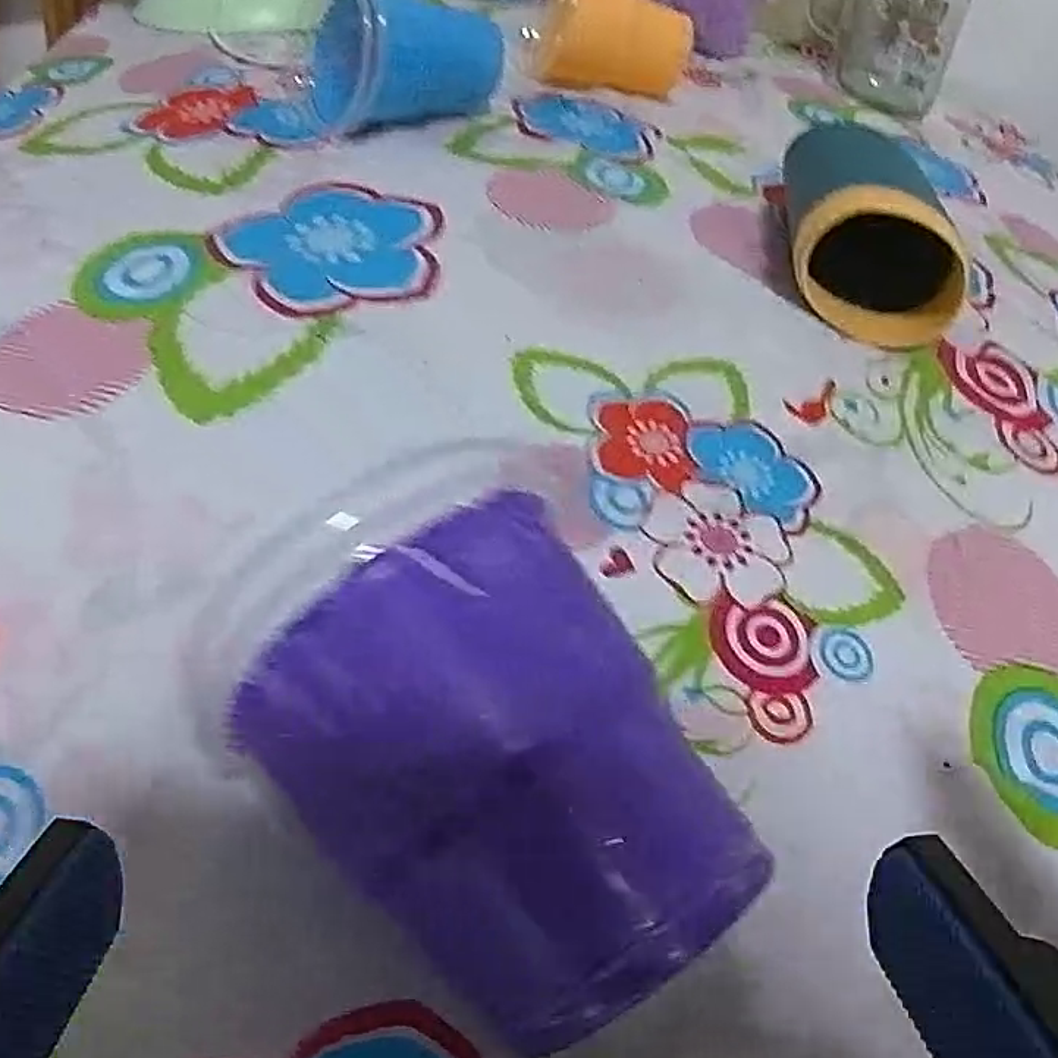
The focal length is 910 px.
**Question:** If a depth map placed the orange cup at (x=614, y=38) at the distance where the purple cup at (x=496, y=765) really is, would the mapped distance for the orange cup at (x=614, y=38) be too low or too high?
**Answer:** too low

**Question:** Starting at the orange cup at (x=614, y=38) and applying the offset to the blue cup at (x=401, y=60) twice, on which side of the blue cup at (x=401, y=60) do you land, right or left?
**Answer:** left

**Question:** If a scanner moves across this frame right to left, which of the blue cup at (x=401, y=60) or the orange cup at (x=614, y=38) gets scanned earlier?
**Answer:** the orange cup

